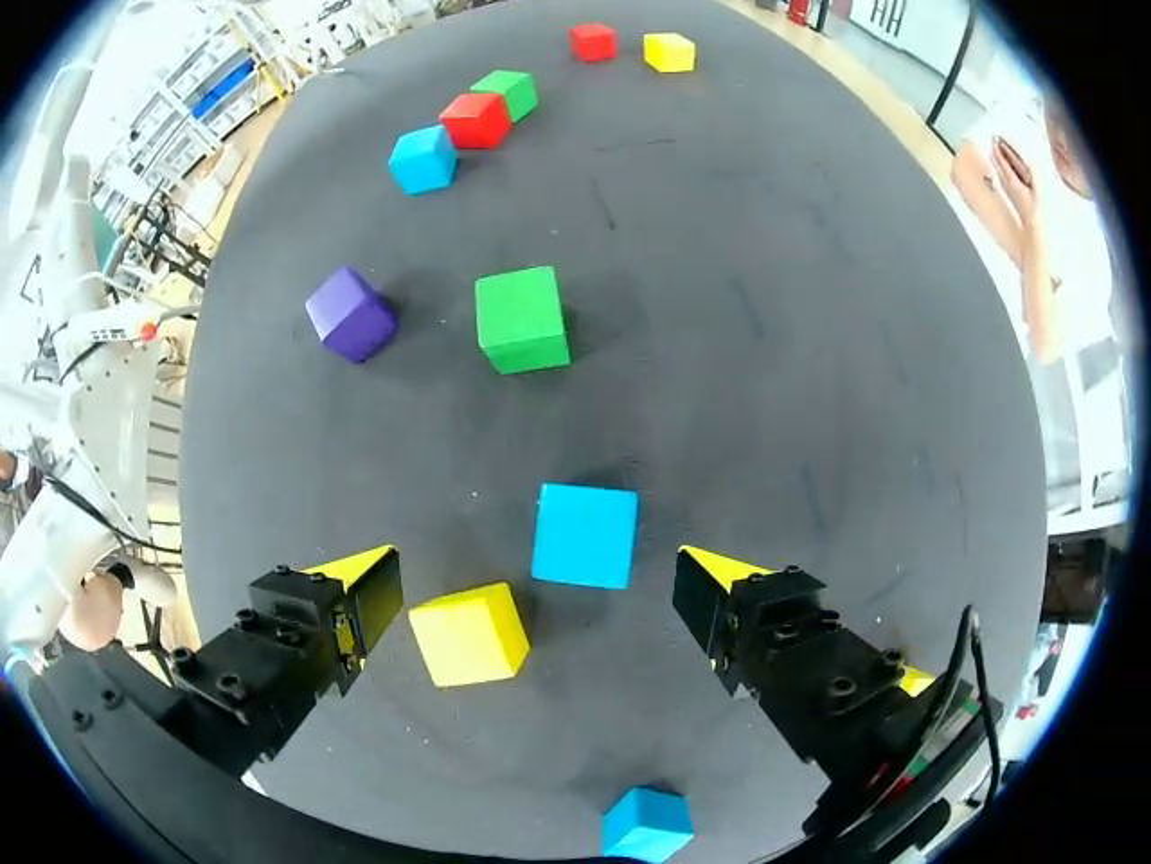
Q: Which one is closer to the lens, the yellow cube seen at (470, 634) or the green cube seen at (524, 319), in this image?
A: The yellow cube
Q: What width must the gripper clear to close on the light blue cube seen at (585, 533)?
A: 3.1 centimeters
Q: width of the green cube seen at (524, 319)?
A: 3.1 centimeters
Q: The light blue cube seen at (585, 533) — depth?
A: 11.1 centimeters
